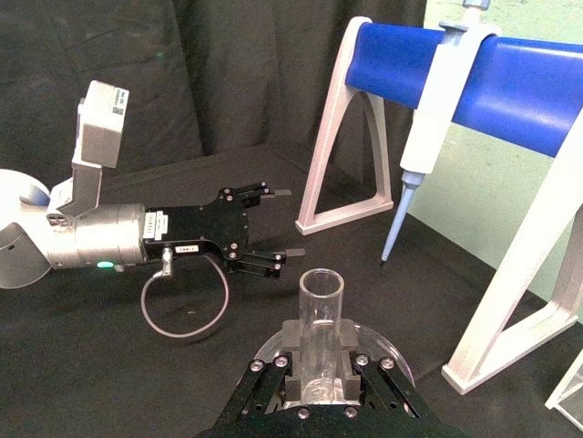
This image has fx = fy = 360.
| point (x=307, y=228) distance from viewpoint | 20.6 inches |
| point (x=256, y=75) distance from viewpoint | 28.9 inches |
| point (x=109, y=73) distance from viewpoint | 24.1 inches |
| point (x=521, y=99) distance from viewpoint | 10.2 inches |
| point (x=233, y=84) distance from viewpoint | 28.7 inches |
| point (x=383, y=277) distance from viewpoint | 17.7 inches |
